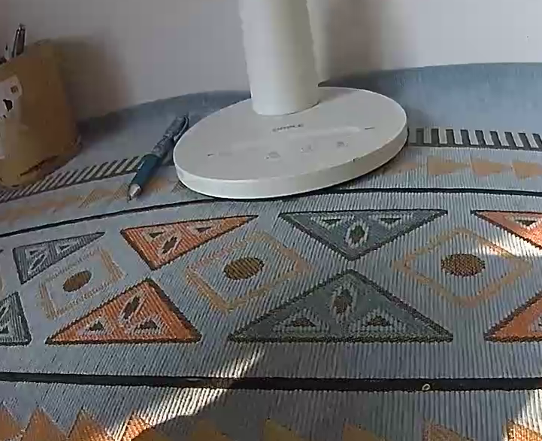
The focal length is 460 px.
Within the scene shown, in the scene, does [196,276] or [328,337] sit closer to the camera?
[328,337]

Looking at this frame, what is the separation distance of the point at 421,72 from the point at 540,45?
10.6 cm

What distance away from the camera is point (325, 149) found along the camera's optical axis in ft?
0.892

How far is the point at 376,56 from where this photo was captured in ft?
1.226

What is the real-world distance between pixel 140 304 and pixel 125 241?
0.063 meters

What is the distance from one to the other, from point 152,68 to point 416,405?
1.279 feet

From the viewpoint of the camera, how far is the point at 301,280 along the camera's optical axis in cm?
20.2

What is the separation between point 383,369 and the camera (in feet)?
0.501

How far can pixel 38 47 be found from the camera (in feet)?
1.196

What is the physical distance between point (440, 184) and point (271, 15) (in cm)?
16.1

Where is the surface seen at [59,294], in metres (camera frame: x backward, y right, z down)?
(-0.239, -0.120, 0.033)

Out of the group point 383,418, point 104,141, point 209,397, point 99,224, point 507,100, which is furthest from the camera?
point 104,141

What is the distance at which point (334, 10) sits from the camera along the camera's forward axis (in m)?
0.360

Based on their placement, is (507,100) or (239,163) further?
(507,100)

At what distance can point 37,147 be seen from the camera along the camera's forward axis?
39.2 centimetres

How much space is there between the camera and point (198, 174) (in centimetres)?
27.8

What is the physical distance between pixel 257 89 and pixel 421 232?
0.176 metres

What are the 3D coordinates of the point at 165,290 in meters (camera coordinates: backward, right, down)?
(-0.218, -0.051, 0.031)

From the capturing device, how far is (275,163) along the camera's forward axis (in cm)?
26.6

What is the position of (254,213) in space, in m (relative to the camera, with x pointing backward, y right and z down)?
(-0.257, -0.009, -0.004)

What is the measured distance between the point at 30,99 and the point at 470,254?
0.378 m

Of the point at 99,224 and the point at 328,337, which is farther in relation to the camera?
the point at 99,224

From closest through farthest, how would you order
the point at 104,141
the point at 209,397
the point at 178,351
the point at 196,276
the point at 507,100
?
1. the point at 209,397
2. the point at 178,351
3. the point at 196,276
4. the point at 507,100
5. the point at 104,141
